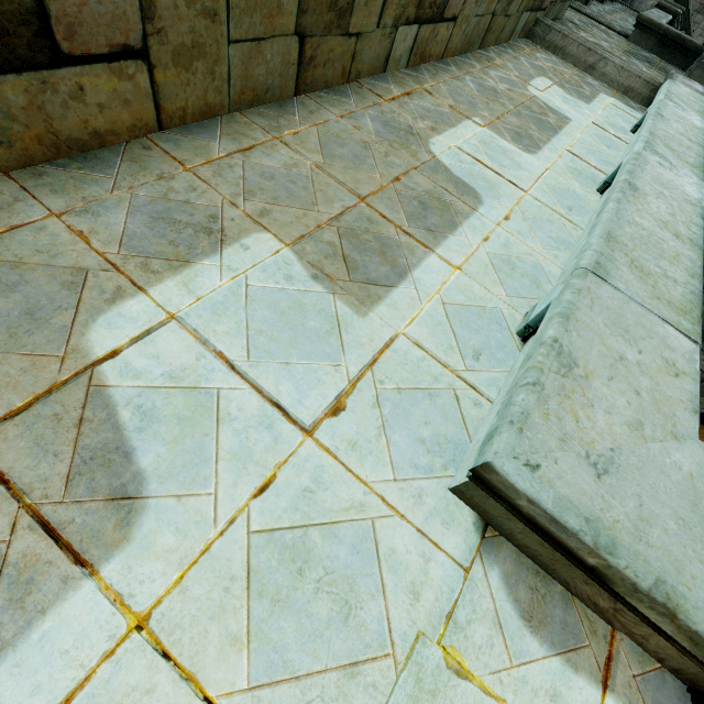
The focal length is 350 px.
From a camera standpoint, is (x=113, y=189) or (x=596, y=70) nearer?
(x=113, y=189)

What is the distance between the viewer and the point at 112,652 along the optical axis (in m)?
1.17

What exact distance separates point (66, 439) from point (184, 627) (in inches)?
35.0

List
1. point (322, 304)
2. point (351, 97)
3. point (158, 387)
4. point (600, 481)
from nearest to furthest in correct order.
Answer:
point (600, 481)
point (158, 387)
point (322, 304)
point (351, 97)

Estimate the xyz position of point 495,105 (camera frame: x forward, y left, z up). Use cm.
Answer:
(512, -209, 359)

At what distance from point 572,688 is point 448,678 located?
59 cm

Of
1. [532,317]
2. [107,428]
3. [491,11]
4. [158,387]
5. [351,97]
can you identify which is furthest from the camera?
[491,11]

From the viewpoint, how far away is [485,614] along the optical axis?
1.56 meters

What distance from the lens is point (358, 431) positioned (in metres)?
1.84

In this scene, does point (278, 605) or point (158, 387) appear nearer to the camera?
point (278, 605)

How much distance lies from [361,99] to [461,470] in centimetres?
412

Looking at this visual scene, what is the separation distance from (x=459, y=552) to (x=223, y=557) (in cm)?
105

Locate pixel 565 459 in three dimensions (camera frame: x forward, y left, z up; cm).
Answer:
(137, -83, -42)

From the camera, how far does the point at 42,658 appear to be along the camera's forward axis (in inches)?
44.3

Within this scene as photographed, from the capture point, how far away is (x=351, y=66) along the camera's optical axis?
3.99m

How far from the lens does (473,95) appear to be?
16.6 ft

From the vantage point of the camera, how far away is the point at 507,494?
53.0 inches

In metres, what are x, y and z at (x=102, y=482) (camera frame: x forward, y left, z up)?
(1.44, 1.02, -0.53)

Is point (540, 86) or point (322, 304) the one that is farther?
point (540, 86)

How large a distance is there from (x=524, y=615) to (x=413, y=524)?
0.63m

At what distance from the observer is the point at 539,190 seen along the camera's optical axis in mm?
3961

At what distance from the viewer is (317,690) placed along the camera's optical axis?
4.17 feet

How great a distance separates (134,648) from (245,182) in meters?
2.73
